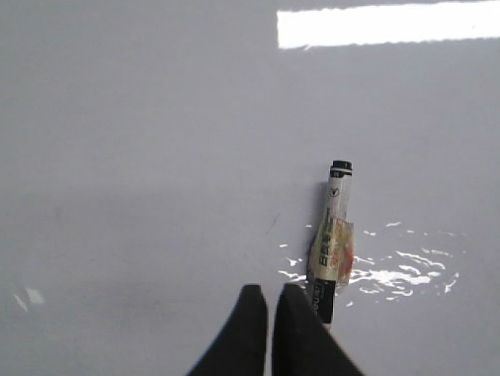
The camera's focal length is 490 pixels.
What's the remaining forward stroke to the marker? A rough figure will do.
18 cm
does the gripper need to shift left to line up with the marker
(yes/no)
no
